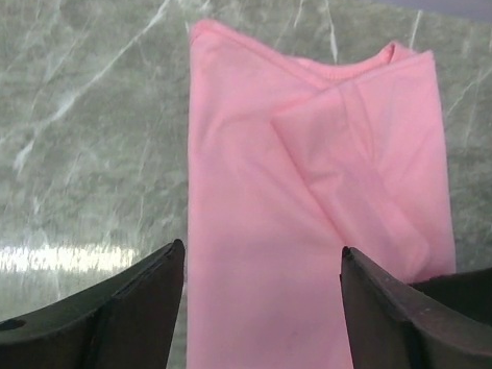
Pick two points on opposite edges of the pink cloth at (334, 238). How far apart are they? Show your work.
Actual span ≈ 20.2 cm
Edge pixels: (188, 237), (452, 239)
Apparent span = √((452 − 188)² + (239 − 237)²) = 264 px
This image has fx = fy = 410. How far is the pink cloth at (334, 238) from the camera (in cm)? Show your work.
Distance = focal length × actual span ÷ apparent span = 410 × 20.2 ÷ 264 = 31.4 cm
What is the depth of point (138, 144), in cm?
27.8
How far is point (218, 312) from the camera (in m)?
0.28
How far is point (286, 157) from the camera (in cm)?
30.2
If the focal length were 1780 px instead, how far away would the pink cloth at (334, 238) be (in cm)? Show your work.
Distance = focal length × actual span ÷ apparent span = 1780 × 20.2 ÷ 264 = 136.2 cm
